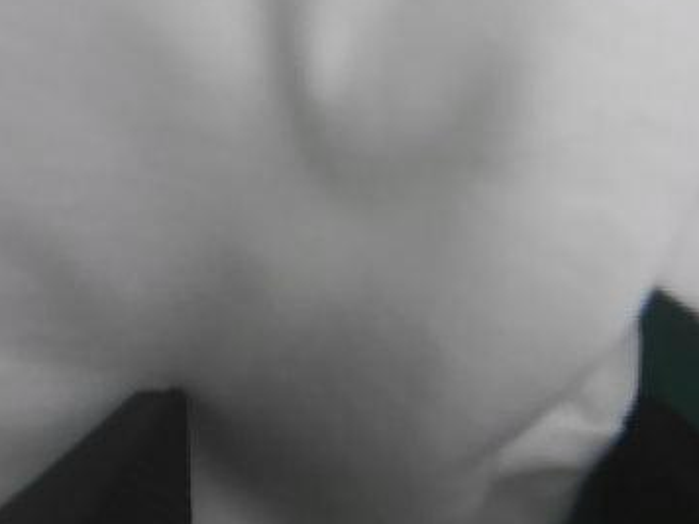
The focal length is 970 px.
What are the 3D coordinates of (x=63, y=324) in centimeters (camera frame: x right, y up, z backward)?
(-3.3, -0.7, -11.4)

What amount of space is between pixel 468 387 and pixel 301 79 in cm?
3.7

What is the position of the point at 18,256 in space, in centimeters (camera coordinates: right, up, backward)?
(-3.7, 0.1, -11.0)

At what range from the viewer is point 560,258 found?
0.097 m

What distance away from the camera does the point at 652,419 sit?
0.111 metres

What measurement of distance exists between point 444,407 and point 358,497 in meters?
0.018

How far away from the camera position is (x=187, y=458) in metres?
0.121

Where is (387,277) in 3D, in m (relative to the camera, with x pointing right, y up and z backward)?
(0.004, -0.002, -0.104)

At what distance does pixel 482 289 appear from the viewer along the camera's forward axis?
0.100 meters

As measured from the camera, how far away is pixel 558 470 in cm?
11.3

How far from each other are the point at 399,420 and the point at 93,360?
0.037 meters

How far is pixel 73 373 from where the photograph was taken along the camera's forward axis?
0.117 m

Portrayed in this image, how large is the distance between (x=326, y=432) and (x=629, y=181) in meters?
0.044

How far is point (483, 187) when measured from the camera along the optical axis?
9.7 centimetres

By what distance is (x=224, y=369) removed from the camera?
4.48 inches

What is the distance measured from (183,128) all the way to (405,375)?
3.6 cm

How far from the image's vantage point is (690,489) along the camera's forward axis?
3.76 inches

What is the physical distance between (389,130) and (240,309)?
27mm
